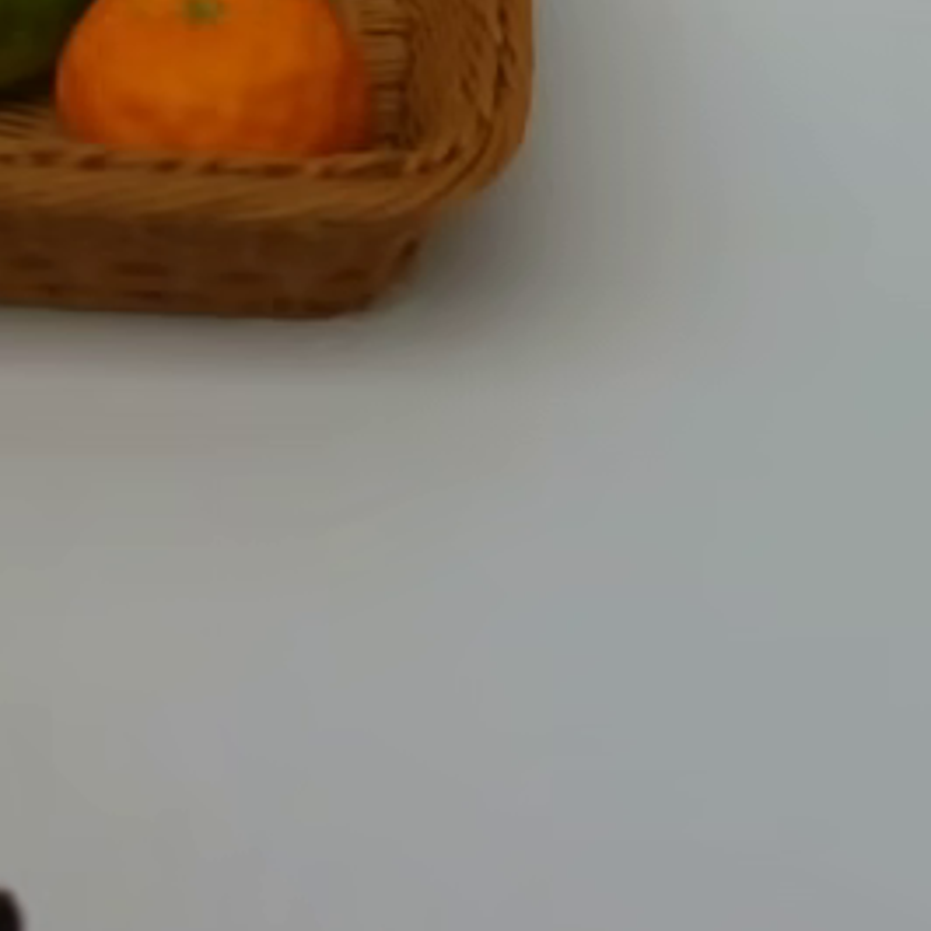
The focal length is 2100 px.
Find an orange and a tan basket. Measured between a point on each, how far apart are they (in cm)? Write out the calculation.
Orange: at (211, 61), depth ~ 51.0 cm
Tan basket: at (477, 5), depth ~ 56.0 cm
Offset in the image plane ~ 6.2 cm
Depth offset = 56.0 - 51.0 = 5.0 cm
Straight-line distance = sqrt(offset in the image plane**2 + depth offset**2) = sqrt(6.2**2 + 5.0**2) = 8.0 cm
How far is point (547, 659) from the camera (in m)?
0.48
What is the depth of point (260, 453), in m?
0.51
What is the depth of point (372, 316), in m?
0.55
